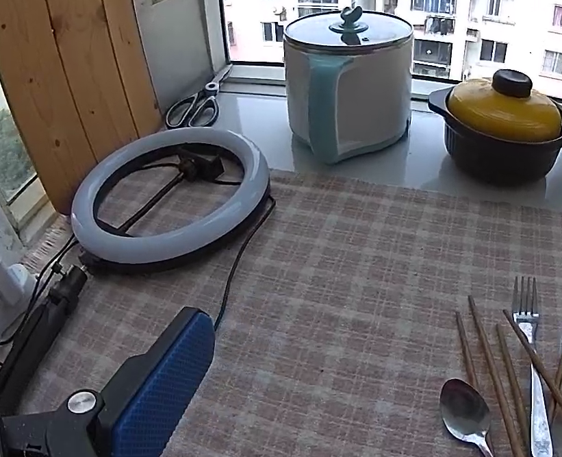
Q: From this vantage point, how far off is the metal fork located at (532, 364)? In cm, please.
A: approximately 28.4 cm
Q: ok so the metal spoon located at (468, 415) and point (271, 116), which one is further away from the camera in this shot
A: point (271, 116)
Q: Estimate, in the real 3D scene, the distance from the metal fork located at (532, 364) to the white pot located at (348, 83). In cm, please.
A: approximately 34.8 cm
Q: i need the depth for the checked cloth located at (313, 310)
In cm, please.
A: approximately 37.2 cm
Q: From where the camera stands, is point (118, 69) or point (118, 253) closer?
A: point (118, 253)
